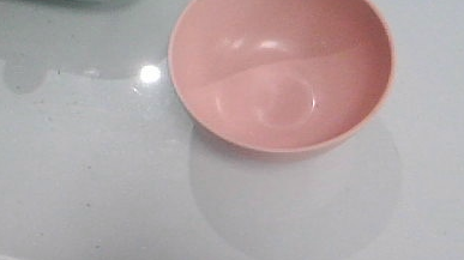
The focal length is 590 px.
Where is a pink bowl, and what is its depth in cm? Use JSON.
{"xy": [281, 53], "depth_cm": 41.2}
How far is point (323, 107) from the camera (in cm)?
39.0
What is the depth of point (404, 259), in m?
0.361
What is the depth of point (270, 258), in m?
0.366
